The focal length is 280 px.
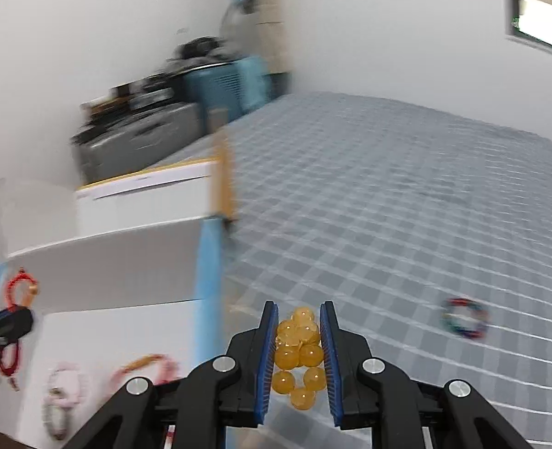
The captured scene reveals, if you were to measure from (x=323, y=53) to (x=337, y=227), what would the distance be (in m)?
0.988

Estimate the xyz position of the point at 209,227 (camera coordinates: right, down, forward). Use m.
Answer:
(-0.064, 0.002, 0.268)

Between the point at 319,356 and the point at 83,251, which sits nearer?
the point at 319,356

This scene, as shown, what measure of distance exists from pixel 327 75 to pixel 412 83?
378 millimetres

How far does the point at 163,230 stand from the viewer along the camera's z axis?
28.2cm

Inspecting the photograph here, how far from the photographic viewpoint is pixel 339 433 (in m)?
0.198

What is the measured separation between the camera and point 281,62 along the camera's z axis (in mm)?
1119

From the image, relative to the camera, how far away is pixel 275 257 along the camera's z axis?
0.408 meters

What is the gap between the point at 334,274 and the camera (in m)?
0.367

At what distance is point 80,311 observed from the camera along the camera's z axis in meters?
0.336

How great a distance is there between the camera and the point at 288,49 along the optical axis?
115.5 centimetres

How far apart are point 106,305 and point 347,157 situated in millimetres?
646

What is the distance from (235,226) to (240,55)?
3.116ft

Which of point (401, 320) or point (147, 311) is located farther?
point (147, 311)

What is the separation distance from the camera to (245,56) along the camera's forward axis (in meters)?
1.097

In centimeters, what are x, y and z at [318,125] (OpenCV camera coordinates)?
(14.1, -34.2, 92.2)

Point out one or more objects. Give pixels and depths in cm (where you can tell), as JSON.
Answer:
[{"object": "bed", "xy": [409, 200], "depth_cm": 52.4}, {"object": "amber bead bracelet", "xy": [299, 351]}]

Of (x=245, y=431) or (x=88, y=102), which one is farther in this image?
(x=88, y=102)
